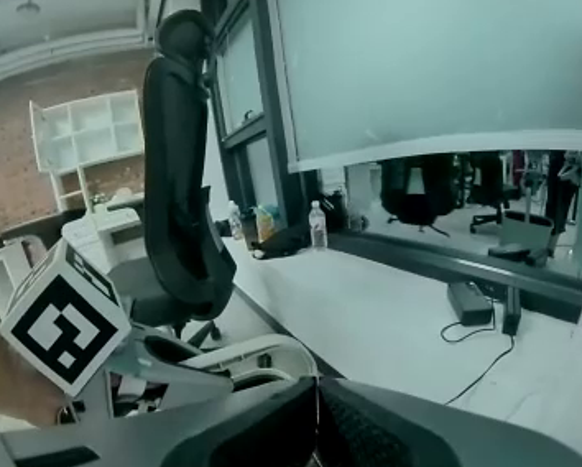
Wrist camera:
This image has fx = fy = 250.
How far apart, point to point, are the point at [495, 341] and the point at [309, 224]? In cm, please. 84.6
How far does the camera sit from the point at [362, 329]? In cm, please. 60.0
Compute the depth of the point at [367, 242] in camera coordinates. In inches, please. 39.3
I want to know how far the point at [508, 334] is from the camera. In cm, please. 37.8
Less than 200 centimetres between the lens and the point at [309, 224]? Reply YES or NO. YES
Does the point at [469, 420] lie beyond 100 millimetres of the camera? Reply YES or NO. NO
